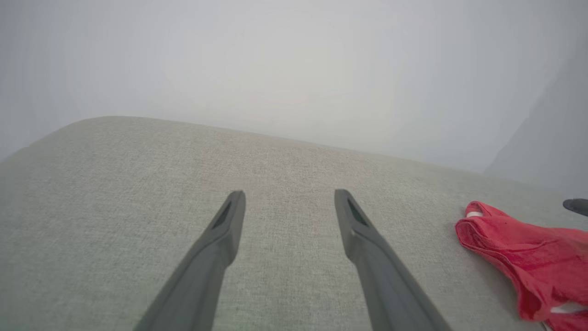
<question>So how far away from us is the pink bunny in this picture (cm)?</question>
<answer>no pink bunny in view</answer>
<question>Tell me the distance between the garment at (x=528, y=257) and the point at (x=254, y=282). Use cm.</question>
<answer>roughly 26.0 centimetres</answer>
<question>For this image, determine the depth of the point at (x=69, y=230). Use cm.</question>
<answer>roughly 18.8 centimetres</answer>
